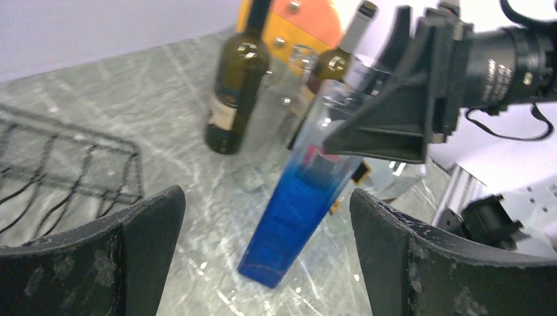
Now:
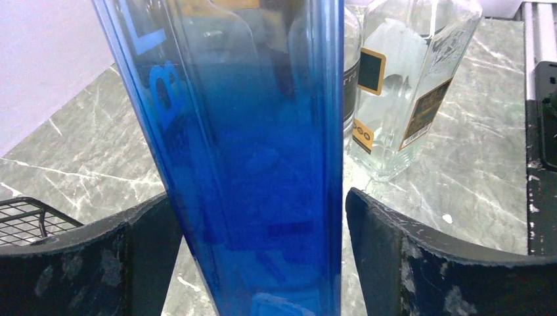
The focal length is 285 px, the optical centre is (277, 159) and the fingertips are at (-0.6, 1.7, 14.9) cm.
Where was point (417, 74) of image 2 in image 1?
[382, 187]
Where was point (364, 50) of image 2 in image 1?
[363, 162]
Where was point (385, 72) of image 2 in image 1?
[367, 176]
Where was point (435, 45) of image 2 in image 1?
[396, 180]
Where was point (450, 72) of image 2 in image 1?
[398, 195]
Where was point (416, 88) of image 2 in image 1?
[379, 193]
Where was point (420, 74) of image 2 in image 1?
[384, 187]
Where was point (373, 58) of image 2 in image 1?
[364, 165]
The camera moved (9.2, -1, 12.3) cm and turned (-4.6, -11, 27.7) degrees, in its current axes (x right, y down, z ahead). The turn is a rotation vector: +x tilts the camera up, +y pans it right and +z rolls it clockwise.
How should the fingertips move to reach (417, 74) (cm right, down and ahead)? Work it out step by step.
Match in image 1: (382, 187)
Lens distortion: small
With the camera's turn undone = (382, 187) rotated by (4.6, 11, -27.7) degrees = (443, 95)
Parallax in x = 443 - 417 = 26 px
Pixels from centre = 443 - 277 = 166 px
Depth = (focal length × move right - pixels from centre × move ahead) / parallax = (285 × 9.2 - 166 × 12.3) / 26 = (2622 - 2041.8) / 26 = 580.2 / 26 = 22.3 cm
Right of the camera ≈ 11.1 cm
Down from the camera ≈ -6.7 cm
From the fingertips = (right, down, depth) - fingertips = (11.1, -6.7, 22.3) - (-0.6, 1.7, 14.9) = (11.7, -8.4, 7.4) cm
Would the fingertips close on that exact spot? no
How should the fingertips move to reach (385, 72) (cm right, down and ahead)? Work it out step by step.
Match in image 1: (367, 176)
Lens distortion: small
With the camera's turn undone = (367, 176) rotated by (4.6, 11, -27.7) degrees = (422, 93)
Parallax in x = 422 - 385 = 37 px
Pixels from centre = 422 - 277 = 145 px
Depth = (focal length × move right - pixels from centre × move ahead) / parallax = (285 × 9.2 - 145 × 12.3) / 37 = (2622 - 1783.5) / 37 = 838.5 / 37 = 22.7 cm
Right of the camera = (x - centre x) × depth / focal length = (385 - 277) × 22.7 / 285 = 8.6 cm
Down from the camera = (y - centre y) × depth / focal length = (72 - 159) × 22.7 / 285 = -6.9 cm
From the fingertips = (right, down, depth) - fingertips = (8.6, -6.9, 22.7) - (-0.6, 1.7, 14.9) = (9.2, -8.6, 7.8) cm
Would the fingertips close on that exact spot? no
